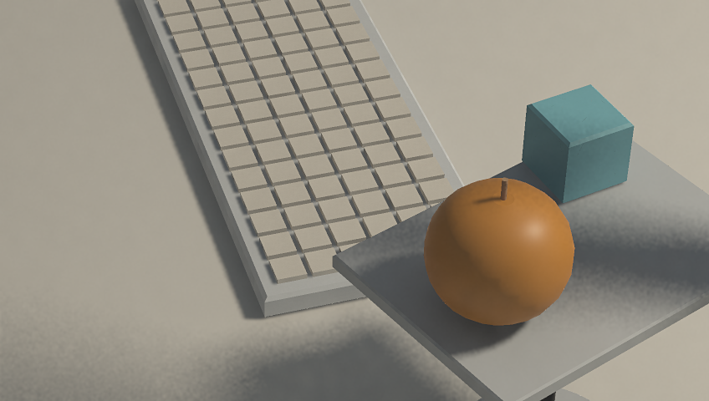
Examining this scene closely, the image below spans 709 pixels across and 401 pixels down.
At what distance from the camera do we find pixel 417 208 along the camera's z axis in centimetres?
111.1

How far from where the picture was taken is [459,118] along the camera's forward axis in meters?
1.200

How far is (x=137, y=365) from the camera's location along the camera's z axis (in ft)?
3.409

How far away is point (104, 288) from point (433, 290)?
250 mm

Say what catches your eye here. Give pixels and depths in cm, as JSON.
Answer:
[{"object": "keyboard", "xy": [298, 134], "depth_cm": 115.9}]

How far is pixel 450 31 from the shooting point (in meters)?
1.267

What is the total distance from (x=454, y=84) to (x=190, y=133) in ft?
0.531

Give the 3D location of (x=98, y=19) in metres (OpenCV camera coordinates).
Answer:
(-0.156, -0.110, 1.269)

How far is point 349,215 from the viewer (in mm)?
1105

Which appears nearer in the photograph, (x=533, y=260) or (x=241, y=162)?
(x=533, y=260)

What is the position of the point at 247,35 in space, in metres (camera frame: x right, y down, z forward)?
(-0.063, -0.098, 1.230)

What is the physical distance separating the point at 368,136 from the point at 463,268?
32.2 centimetres

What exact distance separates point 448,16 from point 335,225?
9.06 inches

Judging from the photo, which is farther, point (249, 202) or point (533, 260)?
point (249, 202)

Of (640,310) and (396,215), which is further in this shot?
(396,215)

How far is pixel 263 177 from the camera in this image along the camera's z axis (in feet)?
3.701

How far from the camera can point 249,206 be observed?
1.109 metres

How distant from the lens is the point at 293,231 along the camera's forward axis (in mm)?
1096
